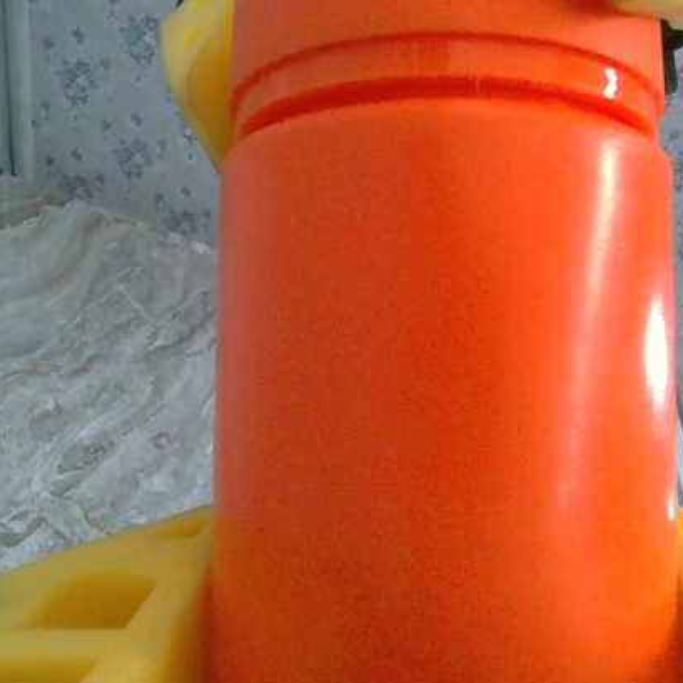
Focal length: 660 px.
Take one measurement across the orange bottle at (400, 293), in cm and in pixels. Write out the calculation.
Real size ≈ 4.5 cm
Endpoints: (219, 293), (673, 293)
Size in pixels = 673 - 219 = 454 px
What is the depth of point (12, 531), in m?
0.404
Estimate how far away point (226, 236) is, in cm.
6.5
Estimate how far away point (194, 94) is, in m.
0.080
